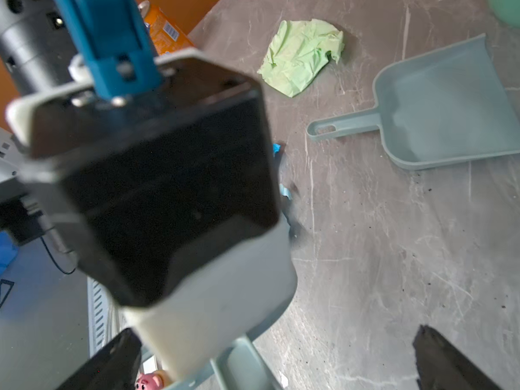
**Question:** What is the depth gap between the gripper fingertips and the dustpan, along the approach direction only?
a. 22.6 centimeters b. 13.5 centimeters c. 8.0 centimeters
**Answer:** a

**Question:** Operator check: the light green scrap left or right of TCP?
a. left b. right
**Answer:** b

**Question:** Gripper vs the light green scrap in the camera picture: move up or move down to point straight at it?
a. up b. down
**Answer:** a

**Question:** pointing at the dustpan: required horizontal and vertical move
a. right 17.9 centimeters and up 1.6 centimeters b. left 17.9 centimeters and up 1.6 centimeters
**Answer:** a

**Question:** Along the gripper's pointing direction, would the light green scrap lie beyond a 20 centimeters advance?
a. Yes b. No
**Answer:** a

